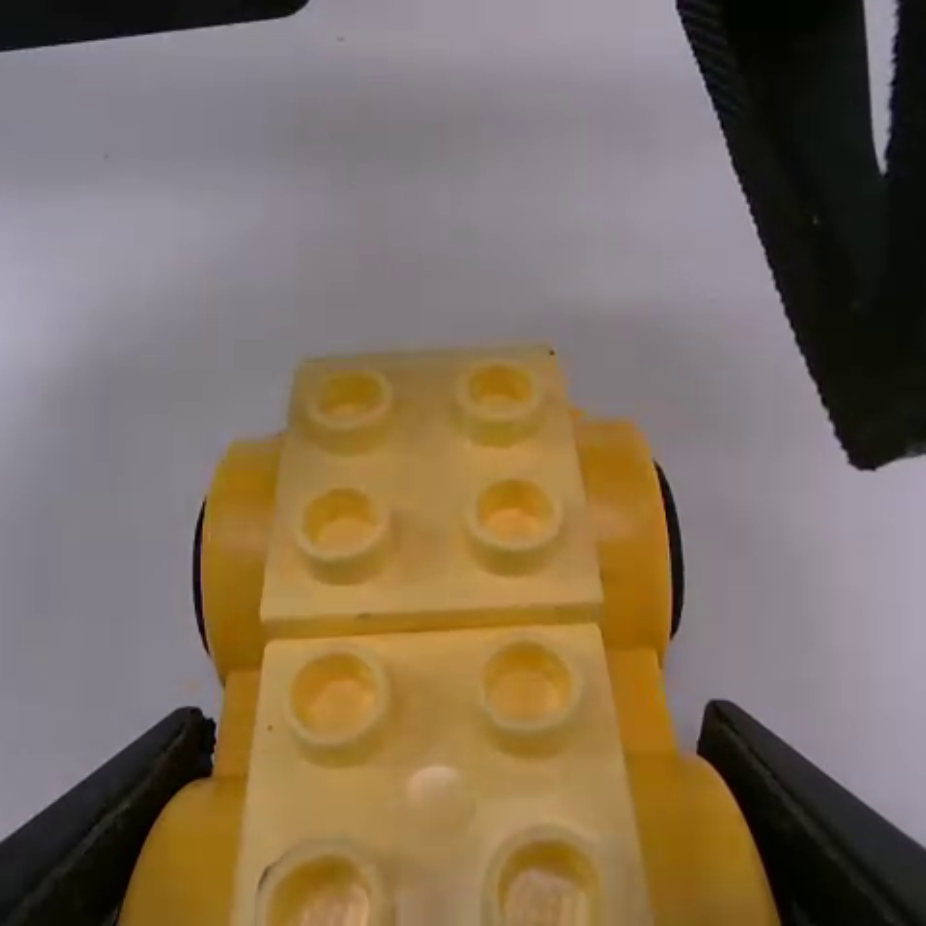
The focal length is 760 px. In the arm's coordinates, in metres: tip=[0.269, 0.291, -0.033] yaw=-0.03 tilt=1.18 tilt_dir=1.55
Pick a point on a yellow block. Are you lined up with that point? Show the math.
Yellow block: at (438, 770)
Going straight down, the gripper lands at: (457, 749)
Error right in the picture ≈ -0.001 m
Error up in the picture ≈ -0.015 m
Picture right, in the arm's axes = (cos(yaw), sin(yaw)) = (cos(-0.03), sin(-0.03)) = (1.000, -0.030)
Picture up, in the arm's axes = (-sin(yaw), cos(yaw)) = (0.030, 1.000)
Move = error right × picture right + error up × picture up = -0.001 × (1.000, -0.030) + (-0.015) × (0.030, 1.000) = (-0.001, -0.015) m
Target = tip + move = (0.269, 0.291) + (-0.001, -0.015) = (0.268, 0.276) m
Distance to move = √((-0.001)² + (-0.015)²) = 0.015 m
Lined up (within 0.02 m)? 0.015 < 0.02, so yes
